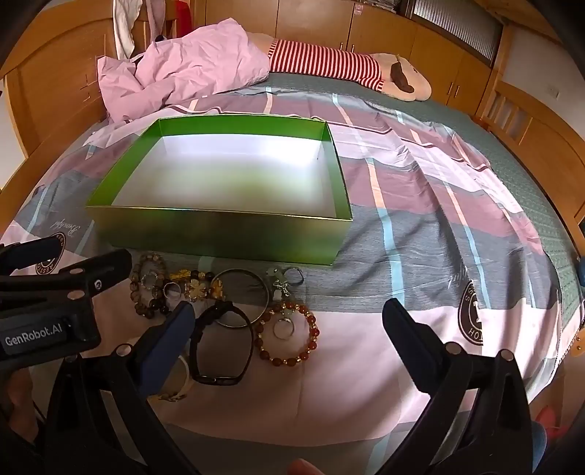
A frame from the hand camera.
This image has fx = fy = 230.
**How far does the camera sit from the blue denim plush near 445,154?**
Not in the image

**depth from camera for the bed near 420,237**
27.0 centimeters

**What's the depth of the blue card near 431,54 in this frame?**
No blue card in this image

